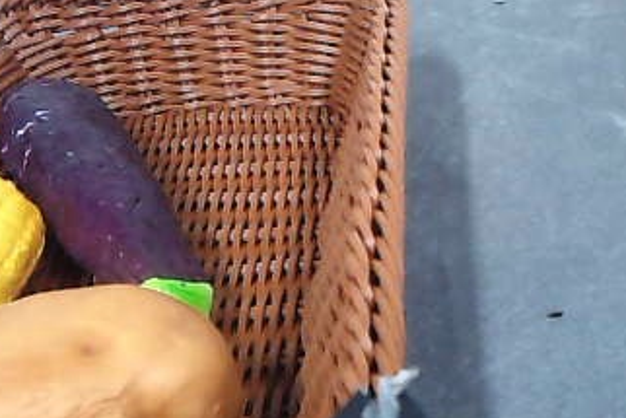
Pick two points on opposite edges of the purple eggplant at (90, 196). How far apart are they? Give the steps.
Actual size ~ 4.1 cm
Opposite edges: (48, 227), (143, 159)
Size in the image = sqrt((143 - 48)**2 + (227 - 159)**2) = 117 px
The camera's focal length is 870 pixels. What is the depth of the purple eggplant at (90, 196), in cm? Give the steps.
Distance = focal length * actual size / size in the image = 870 * 4.1 / 117 = 30.5 cm
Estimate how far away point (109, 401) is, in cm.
19.6
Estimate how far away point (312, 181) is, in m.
0.345
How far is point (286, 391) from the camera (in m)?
0.266
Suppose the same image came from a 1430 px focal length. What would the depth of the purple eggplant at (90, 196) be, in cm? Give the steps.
Distance = focal length * actual size / size in the image = 1430 * 4.1 / 117 = 50.1 cm
